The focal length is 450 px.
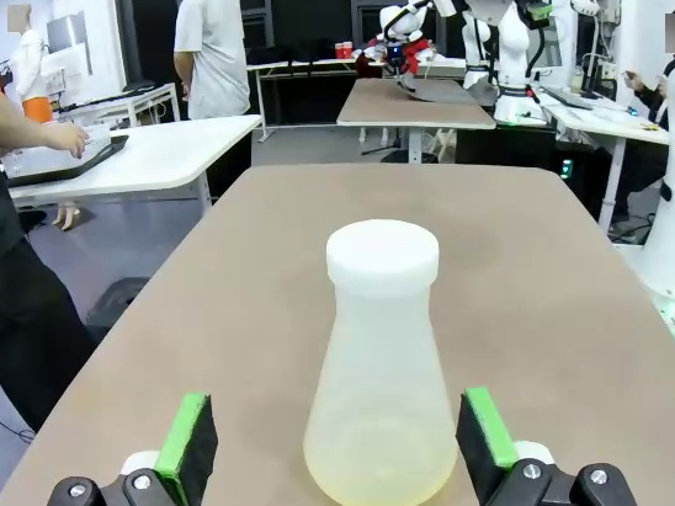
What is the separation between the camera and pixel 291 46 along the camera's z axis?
13.615ft

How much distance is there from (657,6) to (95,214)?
521.8cm

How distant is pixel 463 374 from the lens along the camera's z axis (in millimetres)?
351

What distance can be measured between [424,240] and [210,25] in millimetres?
1831

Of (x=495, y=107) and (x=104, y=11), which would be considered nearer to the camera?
(x=495, y=107)

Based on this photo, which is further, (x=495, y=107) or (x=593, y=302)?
(x=495, y=107)

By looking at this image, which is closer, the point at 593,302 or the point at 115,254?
the point at 593,302

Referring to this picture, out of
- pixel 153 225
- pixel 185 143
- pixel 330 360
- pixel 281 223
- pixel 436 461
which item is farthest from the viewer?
pixel 153 225

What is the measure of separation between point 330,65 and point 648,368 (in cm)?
415.7

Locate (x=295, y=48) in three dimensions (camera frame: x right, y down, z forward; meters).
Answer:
(-0.418, -2.027, 4.081)

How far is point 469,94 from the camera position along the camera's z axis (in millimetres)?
2077

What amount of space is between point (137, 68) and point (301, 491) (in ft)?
19.007

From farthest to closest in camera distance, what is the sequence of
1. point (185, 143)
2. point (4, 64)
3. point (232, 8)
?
point (4, 64)
point (232, 8)
point (185, 143)

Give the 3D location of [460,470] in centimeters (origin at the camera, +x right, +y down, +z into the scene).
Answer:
(8.4, 14.8, 27.0)

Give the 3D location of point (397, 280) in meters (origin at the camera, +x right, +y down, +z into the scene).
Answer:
(0.024, 0.011, 0.176)

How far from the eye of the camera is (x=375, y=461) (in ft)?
0.714

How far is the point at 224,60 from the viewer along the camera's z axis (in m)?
1.746

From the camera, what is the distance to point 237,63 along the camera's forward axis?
1.794 meters

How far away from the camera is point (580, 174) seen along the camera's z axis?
2.408 m

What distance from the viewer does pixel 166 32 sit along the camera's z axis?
4.638 metres

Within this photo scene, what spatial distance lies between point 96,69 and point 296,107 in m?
2.570

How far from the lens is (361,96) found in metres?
2.075

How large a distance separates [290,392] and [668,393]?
0.333m
